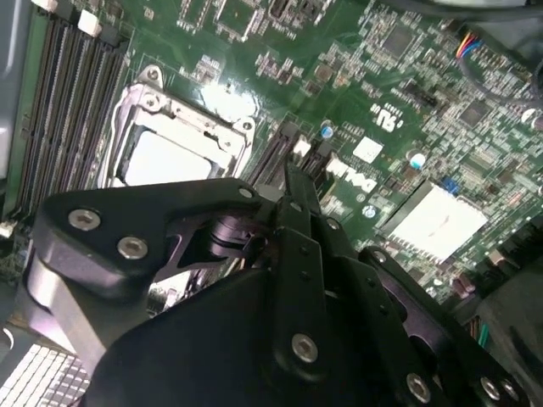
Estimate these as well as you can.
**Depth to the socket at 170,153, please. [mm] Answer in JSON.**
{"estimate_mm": 191}

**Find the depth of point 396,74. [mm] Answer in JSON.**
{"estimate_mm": 171}

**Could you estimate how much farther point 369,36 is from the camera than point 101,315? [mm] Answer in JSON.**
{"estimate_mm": 96}

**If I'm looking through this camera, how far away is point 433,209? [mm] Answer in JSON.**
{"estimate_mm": 201}

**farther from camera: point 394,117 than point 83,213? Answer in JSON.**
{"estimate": true}

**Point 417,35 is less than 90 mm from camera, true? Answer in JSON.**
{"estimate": false}

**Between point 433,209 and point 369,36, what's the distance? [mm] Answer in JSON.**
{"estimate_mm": 106}

